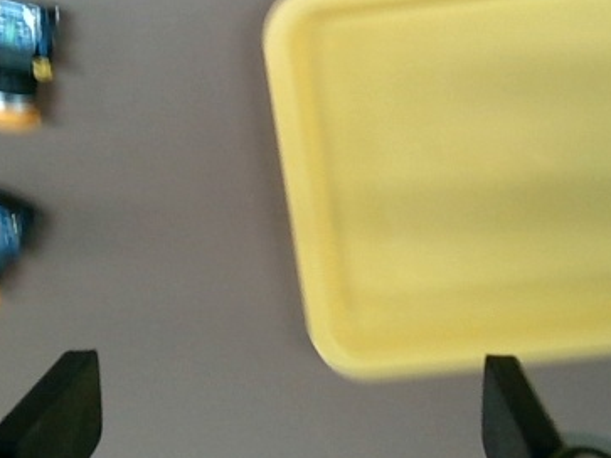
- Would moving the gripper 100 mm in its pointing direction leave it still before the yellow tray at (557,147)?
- Yes.
